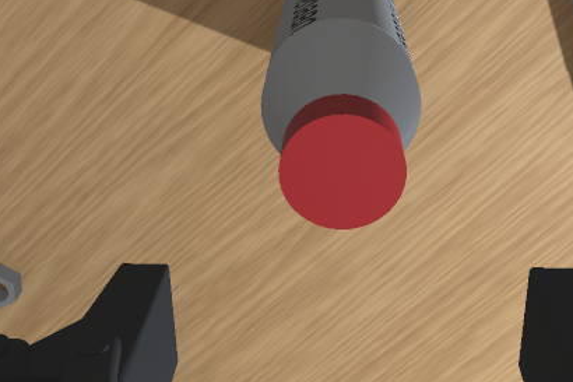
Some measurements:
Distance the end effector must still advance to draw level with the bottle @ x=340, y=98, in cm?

5.1 cm.

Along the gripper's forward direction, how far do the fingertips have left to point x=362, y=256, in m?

0.175 m.

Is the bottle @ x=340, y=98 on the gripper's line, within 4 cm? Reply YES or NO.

YES.

